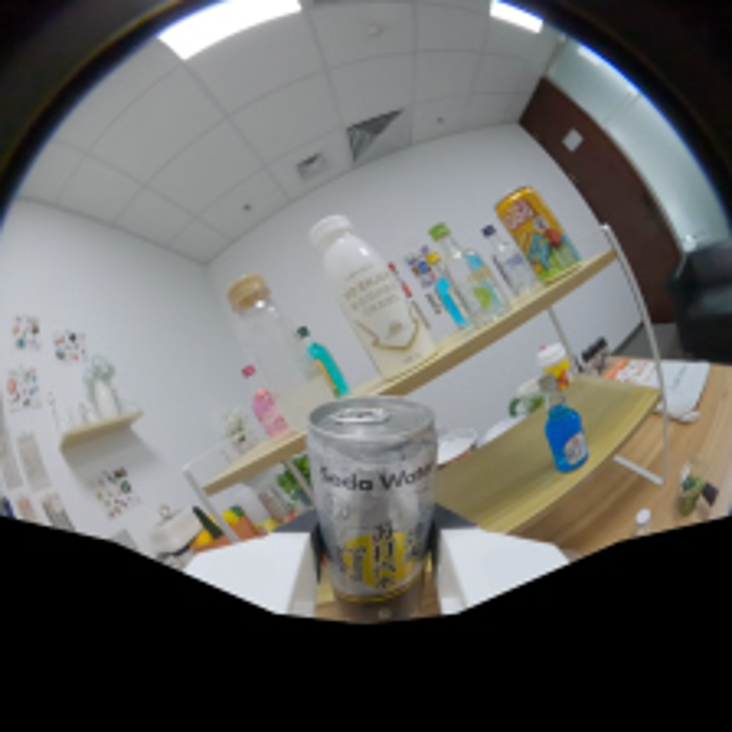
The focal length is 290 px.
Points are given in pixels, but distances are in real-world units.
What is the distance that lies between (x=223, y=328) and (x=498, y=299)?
2179 millimetres

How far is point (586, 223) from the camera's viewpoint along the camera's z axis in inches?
72.43

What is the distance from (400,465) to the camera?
8.5cm

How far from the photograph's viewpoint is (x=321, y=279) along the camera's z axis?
2.056 m

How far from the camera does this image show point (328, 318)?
2.066 meters

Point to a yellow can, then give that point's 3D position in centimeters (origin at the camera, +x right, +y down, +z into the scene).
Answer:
(537, 233), at (15.5, -12.2, 20.3)

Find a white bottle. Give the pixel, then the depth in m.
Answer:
(370, 295), 0.213 m

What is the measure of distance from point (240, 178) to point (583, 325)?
9.449ft

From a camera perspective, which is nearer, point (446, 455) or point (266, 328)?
point (266, 328)

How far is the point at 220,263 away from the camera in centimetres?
211.9

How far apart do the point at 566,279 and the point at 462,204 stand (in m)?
2.248

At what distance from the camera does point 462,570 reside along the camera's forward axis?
64mm

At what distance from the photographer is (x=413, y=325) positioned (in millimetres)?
217

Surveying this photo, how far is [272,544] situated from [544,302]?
0.759ft

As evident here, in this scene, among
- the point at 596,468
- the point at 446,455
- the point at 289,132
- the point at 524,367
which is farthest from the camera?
the point at 524,367

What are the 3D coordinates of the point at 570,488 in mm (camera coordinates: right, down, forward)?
(187, 111, 193)

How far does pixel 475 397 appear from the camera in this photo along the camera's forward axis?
2.013 meters

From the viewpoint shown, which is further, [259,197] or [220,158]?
[259,197]

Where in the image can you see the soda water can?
(374, 498)

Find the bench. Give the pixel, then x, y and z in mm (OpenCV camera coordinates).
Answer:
(540,478), at (180, 114, 238)

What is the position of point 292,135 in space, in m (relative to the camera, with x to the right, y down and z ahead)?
(-0.469, -1.483, 1.305)
